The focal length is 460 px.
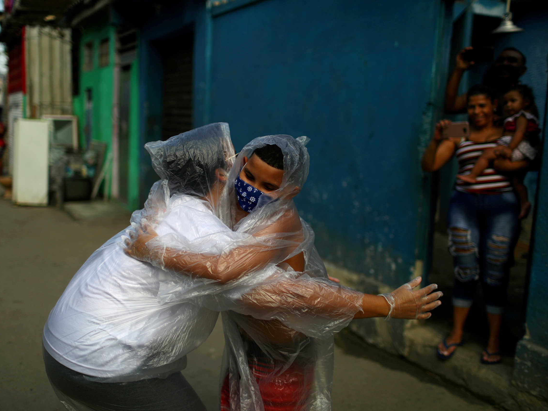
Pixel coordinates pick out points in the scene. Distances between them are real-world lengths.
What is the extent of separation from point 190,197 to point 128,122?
7.28 m

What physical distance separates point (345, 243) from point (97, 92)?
7851 millimetres

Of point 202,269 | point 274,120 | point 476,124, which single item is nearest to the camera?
point 202,269

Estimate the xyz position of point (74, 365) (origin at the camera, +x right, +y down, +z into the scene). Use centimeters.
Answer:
(-63, 50, 142)

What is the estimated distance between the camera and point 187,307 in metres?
1.48

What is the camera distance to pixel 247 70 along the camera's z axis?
508cm

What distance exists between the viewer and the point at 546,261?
245 centimetres

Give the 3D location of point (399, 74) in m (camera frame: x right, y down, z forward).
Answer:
(0.92, -0.96, 3.37)

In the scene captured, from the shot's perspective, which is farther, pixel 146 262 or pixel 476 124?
pixel 476 124

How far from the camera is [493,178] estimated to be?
2805mm

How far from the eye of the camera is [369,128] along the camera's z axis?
142 inches

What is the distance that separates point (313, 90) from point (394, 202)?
1369mm

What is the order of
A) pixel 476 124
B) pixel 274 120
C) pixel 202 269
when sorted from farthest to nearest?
pixel 274 120 → pixel 476 124 → pixel 202 269

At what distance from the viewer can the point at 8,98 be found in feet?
51.6

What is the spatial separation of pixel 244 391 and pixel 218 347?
1.94 m

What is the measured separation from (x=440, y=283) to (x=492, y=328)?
171 centimetres

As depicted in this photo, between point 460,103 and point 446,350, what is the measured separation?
163cm

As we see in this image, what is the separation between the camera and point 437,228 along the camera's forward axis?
6.48 metres

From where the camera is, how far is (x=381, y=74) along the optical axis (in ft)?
11.5

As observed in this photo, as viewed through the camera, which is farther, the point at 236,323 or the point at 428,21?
the point at 428,21

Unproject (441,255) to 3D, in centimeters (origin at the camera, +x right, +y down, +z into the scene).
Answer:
(199, 60, 546)

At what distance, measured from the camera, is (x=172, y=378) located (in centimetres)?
157
